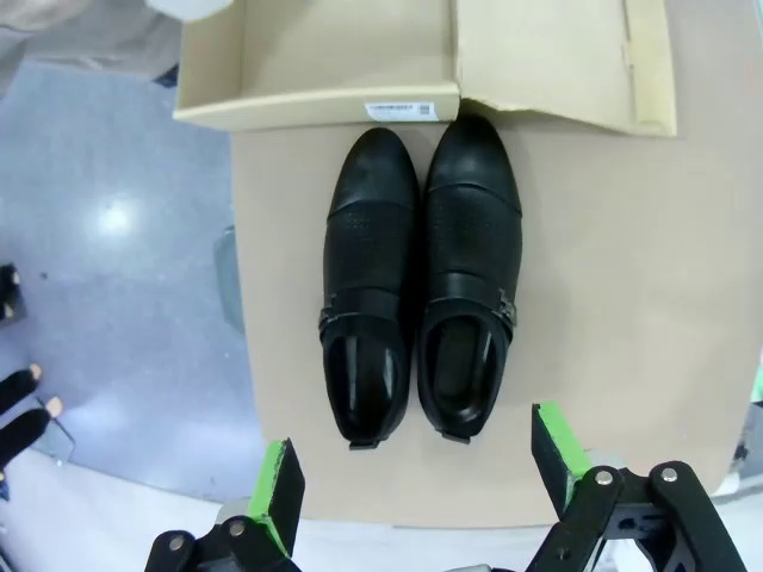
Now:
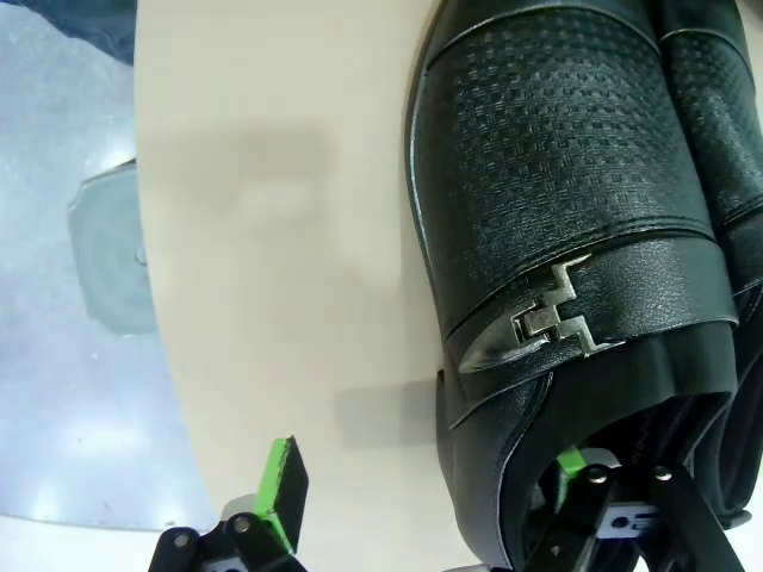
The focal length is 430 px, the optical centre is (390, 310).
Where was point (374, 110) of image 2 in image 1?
[315, 238]
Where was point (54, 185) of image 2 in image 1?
[204, 222]
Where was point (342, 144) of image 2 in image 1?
[304, 250]
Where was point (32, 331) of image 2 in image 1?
[176, 331]
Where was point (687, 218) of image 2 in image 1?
[375, 279]
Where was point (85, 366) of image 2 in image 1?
[216, 363]
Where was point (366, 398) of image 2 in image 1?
[317, 349]
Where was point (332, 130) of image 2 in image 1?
[300, 245]
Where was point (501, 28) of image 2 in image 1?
[337, 213]
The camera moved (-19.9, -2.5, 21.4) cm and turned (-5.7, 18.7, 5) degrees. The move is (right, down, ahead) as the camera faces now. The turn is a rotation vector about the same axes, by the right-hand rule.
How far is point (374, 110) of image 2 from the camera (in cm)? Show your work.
Same point in image 1: (315, 238)
Lens distortion: too large to triangulate
Estimated depth: about 13.9 cm
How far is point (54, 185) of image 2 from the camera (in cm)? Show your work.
Same point in image 1: (204, 222)
Lens distortion: too large to triangulate
Estimated depth: about 82.3 cm
